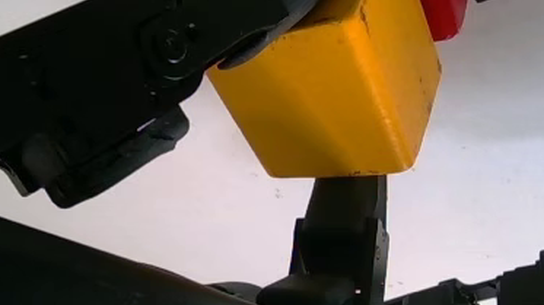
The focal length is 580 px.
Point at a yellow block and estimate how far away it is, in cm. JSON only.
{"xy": [334, 101], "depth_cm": 13.4}
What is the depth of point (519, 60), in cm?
22.4
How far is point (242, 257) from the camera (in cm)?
44.6
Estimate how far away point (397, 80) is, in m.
0.135
